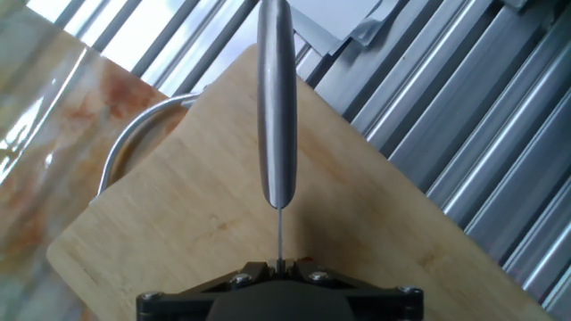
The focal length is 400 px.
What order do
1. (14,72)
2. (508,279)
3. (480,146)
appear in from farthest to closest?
(14,72)
(480,146)
(508,279)

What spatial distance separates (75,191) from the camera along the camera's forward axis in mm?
324

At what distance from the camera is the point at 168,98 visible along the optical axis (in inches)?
12.52

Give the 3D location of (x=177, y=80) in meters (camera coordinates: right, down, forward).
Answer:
(-0.090, -0.062, 0.328)

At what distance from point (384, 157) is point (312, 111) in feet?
0.21

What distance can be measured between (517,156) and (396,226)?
0.360 ft

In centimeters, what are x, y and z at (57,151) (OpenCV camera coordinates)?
(-18.6, -0.4, 32.6)

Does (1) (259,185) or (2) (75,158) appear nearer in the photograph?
(1) (259,185)

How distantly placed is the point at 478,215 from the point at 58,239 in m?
0.32

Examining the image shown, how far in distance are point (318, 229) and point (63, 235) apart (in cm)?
19.2

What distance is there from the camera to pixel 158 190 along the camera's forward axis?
1.000 ft

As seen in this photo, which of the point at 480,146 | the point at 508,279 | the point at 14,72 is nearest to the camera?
the point at 508,279

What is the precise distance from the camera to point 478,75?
0.32m

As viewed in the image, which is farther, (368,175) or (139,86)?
(139,86)

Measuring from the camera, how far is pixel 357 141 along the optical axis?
299 mm

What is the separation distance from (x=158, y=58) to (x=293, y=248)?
18.7cm

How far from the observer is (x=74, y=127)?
0.33 metres

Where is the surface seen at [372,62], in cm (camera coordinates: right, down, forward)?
(6.7, -7.4, 32.0)

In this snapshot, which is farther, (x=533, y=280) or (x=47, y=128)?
(x=47, y=128)

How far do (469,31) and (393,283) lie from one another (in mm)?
203

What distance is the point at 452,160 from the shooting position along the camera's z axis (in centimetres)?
31.1

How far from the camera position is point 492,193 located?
0.31 m

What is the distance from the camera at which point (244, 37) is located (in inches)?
12.88
